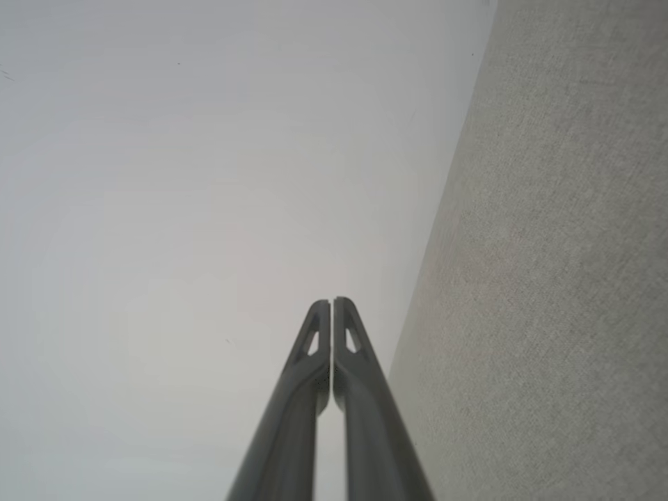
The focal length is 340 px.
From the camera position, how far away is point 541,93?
22.6cm

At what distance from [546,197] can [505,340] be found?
3.94 inches

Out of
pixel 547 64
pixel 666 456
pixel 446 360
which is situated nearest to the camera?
pixel 666 456

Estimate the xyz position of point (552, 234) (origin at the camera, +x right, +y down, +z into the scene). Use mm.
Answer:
(129, -10, 203)

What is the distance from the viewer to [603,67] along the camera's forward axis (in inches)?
6.86

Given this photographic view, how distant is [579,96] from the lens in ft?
0.62

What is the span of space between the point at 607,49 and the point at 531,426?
21.6 cm

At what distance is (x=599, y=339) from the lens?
16.6cm

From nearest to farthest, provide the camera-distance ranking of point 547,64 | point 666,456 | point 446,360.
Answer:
point 666,456
point 547,64
point 446,360

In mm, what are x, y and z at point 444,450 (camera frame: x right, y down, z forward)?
(106, 192, 328)

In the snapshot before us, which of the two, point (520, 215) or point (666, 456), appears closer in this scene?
point (666, 456)

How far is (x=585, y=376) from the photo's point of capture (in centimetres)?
17.4

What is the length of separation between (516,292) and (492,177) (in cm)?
9.9

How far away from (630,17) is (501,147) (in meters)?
0.12

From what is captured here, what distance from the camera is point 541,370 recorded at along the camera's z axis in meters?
0.20

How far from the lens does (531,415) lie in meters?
0.21

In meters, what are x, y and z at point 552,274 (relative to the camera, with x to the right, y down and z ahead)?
(0.127, 0.014, 0.200)

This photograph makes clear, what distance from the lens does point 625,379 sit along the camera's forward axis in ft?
0.50

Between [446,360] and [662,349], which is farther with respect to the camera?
[446,360]

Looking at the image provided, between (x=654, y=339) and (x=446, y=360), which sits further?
(x=446, y=360)

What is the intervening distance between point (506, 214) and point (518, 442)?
154 mm

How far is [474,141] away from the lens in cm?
32.8

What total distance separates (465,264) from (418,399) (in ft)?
0.64
